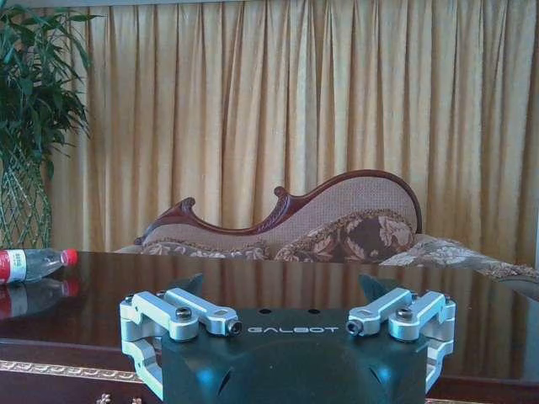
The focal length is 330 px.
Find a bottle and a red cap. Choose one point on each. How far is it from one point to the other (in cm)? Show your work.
Bottle: pixel (25, 265), depth: about 58.0 cm
Red cap: pixel (68, 254), depth: about 64.1 cm
Difference in the image plane: about 4.1 cm
Depth difference = 64.1 - 58.0 = 6.1 cm
Straight-line distance = sqrt(difference in the image plane^2 + depth difference^2) = sqrt(4.1^2 + 6.1^2) = 7.3 cm
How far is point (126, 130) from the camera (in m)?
2.598
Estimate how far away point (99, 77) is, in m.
2.589
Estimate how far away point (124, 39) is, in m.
2.558
